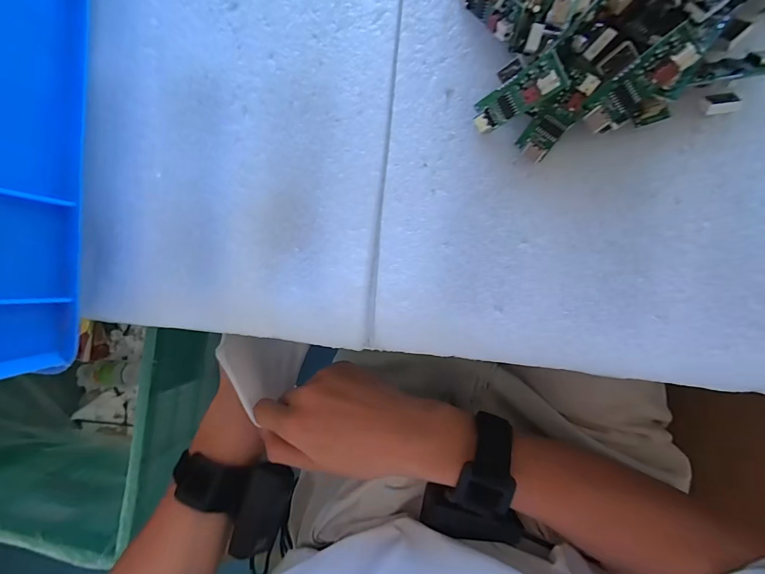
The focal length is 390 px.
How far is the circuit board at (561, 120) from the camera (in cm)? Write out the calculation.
Edge pixels: (596, 75), (522, 154)
True span ≈ 4.5 cm
Apparent span = √((596 - 522)² + (154 - 75)²) = 108 px
Depth = focal length · true span / apparent span = 390 · 4.5 / 108 = 16.2 cm
